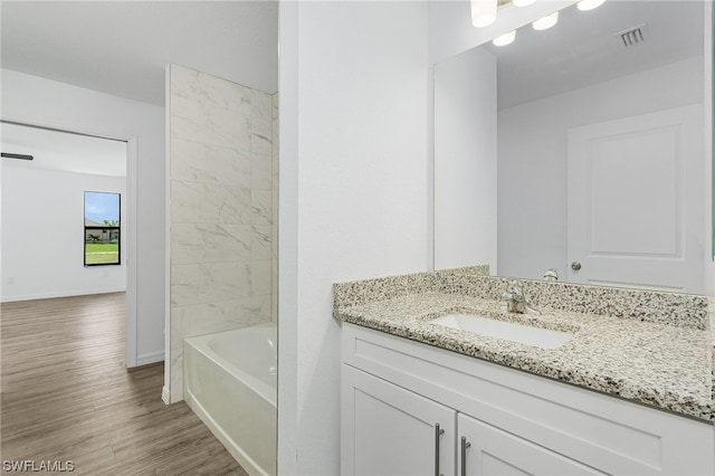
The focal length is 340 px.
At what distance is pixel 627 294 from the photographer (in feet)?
3.92

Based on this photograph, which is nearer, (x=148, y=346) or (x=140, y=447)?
(x=140, y=447)

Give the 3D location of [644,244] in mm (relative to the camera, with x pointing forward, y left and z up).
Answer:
(1177, -987, -21)

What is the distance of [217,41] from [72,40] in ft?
2.96

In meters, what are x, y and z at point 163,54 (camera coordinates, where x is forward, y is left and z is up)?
(2.32, 1.31, 1.25)

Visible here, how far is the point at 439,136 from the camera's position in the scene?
5.61 feet

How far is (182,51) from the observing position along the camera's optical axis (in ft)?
7.55

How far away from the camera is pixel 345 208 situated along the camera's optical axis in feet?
4.51

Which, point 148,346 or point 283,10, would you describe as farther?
point 148,346

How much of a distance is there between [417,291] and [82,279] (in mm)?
7540

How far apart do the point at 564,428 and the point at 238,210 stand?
2.63m

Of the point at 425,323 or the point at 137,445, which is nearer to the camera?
the point at 425,323

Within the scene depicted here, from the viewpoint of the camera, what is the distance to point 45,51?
7.43ft

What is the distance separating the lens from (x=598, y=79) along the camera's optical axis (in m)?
1.27

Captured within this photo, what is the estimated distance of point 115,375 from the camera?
281cm

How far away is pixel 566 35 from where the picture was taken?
1337 mm

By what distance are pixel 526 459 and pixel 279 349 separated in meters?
0.89

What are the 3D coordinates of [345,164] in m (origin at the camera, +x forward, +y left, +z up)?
(1.38, 0.05, 0.29)

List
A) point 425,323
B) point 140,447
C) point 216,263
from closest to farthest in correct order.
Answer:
point 425,323 < point 140,447 < point 216,263

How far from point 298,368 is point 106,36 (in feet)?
7.66

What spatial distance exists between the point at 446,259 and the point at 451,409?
838mm

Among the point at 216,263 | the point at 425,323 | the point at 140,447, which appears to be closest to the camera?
the point at 425,323

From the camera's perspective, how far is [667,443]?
0.65 metres
